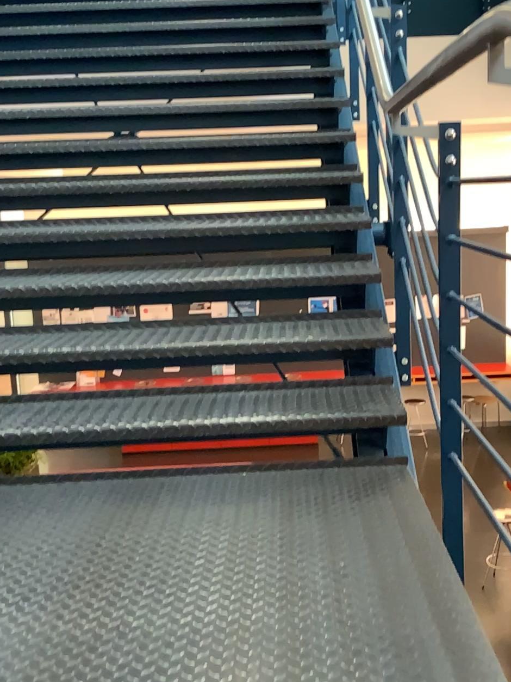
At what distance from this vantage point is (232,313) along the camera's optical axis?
2.99 meters

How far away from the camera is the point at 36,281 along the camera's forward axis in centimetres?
312

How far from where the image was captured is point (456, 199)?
2012mm

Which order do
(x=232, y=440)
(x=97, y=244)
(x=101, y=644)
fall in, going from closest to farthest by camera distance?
(x=101, y=644), (x=232, y=440), (x=97, y=244)

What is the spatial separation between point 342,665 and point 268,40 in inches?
150

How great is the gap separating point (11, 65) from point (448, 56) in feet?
12.7

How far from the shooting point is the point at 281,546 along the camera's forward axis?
1.96 meters

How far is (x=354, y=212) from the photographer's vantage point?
346 centimetres

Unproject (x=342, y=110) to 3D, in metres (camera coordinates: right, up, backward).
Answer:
(0.39, 1.05, -3.94)

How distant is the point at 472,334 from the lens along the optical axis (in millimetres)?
2014

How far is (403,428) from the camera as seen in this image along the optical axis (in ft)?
8.05

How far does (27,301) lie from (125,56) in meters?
2.15

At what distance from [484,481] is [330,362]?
1.13m

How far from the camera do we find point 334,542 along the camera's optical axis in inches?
77.8

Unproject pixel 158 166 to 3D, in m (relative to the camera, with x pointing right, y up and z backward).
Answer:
(-0.42, 0.75, -3.79)

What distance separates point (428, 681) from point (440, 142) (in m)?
1.20

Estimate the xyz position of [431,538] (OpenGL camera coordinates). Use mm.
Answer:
(421, -471, -2057)

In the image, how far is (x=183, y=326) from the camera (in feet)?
9.61

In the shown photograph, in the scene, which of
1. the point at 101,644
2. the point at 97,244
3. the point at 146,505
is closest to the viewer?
the point at 101,644

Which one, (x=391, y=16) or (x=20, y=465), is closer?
(x=20, y=465)

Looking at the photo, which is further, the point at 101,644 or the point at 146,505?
the point at 146,505

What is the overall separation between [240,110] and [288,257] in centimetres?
123
